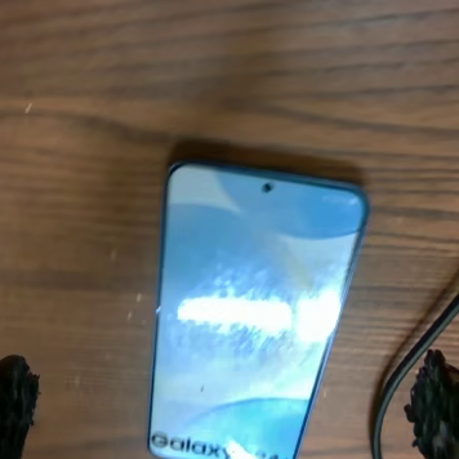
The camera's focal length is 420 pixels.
lateral offset of the phone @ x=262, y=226 from the gripper fingers? Report lengths in cm.
Right by 1.3 centimeters

Using the camera on my hand, how far up or down is the phone from where I point? Report lengths in cm.
Up by 0.5 centimeters

How far must you still advance to be level with the phone? Report lengths in cm.
Roughly 7.2 centimeters

